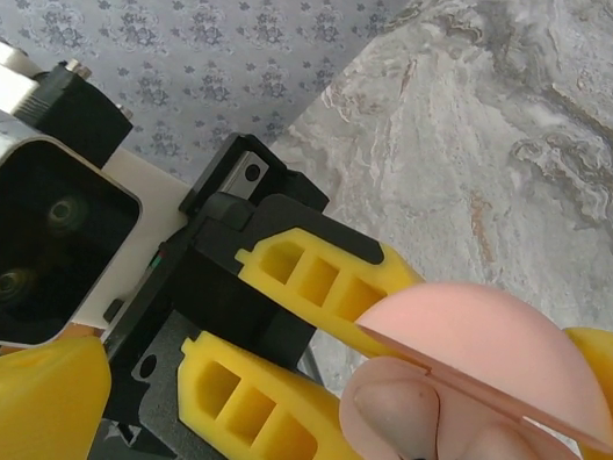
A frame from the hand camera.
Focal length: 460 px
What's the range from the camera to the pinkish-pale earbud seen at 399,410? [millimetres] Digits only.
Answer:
79
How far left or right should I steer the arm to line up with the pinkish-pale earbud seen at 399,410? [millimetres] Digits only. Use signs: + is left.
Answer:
-12
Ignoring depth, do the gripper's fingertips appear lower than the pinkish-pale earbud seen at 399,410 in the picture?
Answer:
no
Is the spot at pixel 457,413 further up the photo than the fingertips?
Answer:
no
